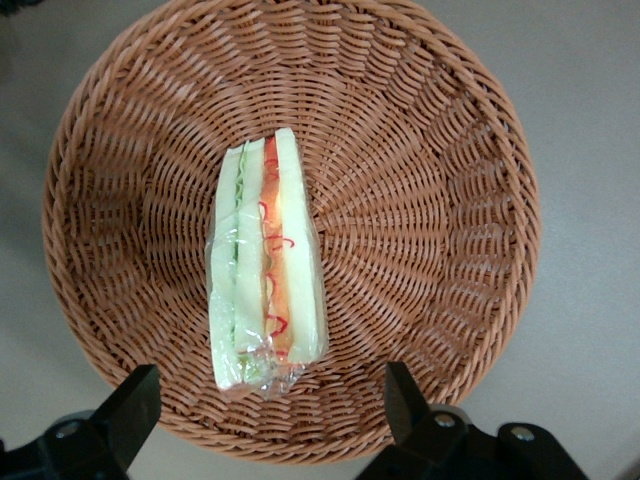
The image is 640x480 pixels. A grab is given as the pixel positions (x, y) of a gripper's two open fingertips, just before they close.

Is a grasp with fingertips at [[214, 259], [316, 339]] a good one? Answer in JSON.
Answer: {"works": false, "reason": "finger_hits_object"}

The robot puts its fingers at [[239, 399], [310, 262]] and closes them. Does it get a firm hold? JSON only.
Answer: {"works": false, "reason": "slips"}

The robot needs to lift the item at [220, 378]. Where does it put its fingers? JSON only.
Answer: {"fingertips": [[191, 295], [334, 281]]}

